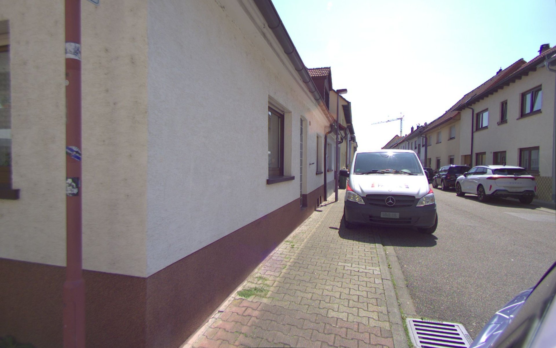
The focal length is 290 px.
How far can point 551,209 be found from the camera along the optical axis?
1025 cm

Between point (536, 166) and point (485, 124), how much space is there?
10350 millimetres

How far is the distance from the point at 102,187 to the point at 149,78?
83cm

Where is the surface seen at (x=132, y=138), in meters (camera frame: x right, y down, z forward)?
(-1.00, -0.22, 2.02)

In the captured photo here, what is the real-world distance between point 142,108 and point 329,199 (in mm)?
10968

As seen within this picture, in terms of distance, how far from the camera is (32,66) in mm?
2213

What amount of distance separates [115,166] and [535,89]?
19.7 metres

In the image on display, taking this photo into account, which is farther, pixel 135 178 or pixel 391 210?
pixel 391 210

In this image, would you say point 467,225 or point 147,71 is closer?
point 147,71

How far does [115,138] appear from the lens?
6.77 ft

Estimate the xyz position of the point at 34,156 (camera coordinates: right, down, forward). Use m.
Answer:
(-1.88, -0.11, 2.24)

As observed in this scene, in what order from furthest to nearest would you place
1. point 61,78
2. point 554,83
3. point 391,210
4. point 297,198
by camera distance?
point 554,83 > point 297,198 > point 391,210 > point 61,78

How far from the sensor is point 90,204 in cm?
211

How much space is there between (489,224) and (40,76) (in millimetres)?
8849

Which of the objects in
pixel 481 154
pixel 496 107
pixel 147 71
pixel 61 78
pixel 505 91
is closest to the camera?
pixel 147 71

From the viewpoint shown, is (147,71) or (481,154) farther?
(481,154)

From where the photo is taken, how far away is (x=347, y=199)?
6945 mm

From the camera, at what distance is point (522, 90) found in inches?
610

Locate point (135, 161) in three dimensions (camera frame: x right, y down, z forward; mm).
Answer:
(-980, -60, 2023)

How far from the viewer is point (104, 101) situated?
2083 millimetres

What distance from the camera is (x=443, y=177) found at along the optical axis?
1897cm

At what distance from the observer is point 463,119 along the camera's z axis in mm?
24469

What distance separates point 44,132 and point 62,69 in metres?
0.49
